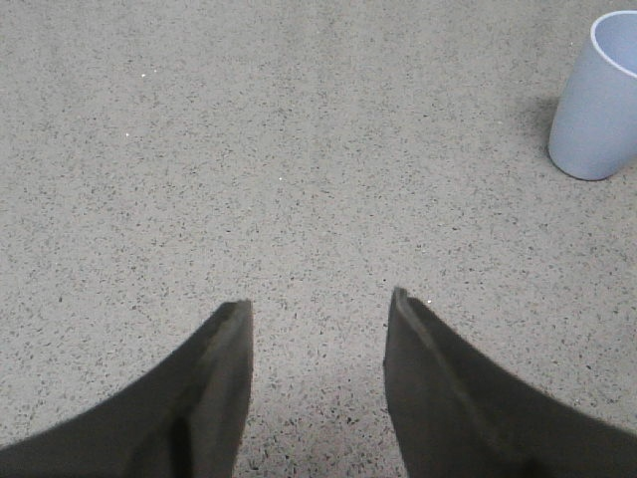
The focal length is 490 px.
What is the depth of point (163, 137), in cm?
40.4
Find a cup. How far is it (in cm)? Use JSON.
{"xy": [593, 131], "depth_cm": 34.3}
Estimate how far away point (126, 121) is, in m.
0.414
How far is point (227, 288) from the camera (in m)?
0.325
